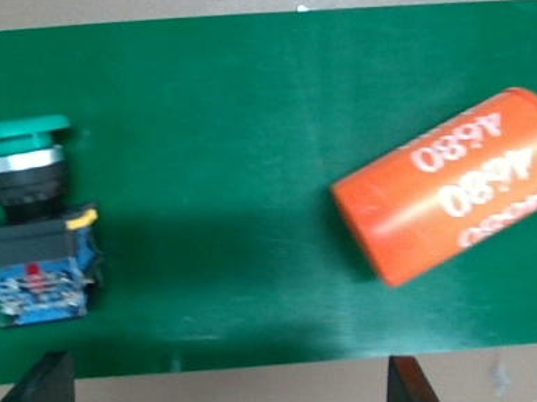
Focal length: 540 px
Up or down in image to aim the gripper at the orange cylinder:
up
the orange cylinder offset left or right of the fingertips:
3 inches right
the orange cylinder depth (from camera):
8 inches
